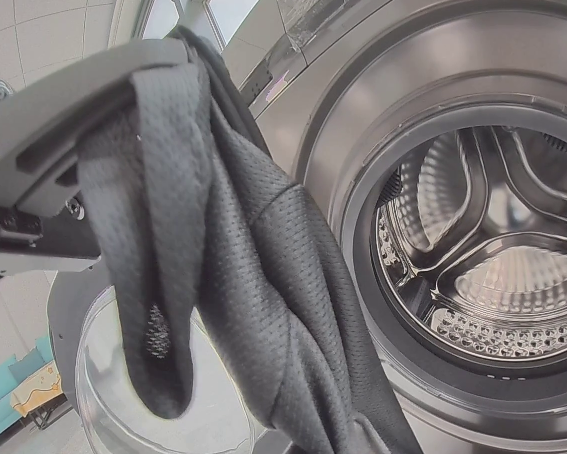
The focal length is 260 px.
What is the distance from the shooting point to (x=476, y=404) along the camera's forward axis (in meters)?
0.201

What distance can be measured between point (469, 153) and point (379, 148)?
0.952 ft

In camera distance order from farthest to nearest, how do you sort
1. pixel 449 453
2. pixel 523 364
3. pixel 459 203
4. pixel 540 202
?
pixel 459 203, pixel 540 202, pixel 449 453, pixel 523 364

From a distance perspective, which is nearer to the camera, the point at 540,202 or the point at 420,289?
the point at 540,202

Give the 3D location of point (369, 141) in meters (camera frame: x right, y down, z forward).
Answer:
(0.075, -0.079, 0.226)

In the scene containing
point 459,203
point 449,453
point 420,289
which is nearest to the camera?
point 449,453

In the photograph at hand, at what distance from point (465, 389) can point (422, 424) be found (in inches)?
4.18

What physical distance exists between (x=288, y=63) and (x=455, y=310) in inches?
21.37

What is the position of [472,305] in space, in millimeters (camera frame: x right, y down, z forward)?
(397, 155, 439)

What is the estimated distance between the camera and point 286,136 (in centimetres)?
28.7

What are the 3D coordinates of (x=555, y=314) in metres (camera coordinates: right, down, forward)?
(0.492, 0.139, 0.293)

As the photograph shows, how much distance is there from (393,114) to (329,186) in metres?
0.102

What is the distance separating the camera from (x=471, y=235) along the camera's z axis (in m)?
0.411

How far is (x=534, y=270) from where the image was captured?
330mm

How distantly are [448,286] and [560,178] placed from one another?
1.043 ft

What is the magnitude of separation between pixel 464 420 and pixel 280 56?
1.561 feet

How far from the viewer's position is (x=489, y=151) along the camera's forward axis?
346 mm

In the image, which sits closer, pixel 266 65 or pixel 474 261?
pixel 266 65

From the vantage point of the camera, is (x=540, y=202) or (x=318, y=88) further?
(x=540, y=202)

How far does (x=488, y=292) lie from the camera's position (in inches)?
16.11

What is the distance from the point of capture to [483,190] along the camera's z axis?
0.366 metres

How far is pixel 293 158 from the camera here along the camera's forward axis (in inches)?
11.49

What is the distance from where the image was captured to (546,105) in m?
0.109
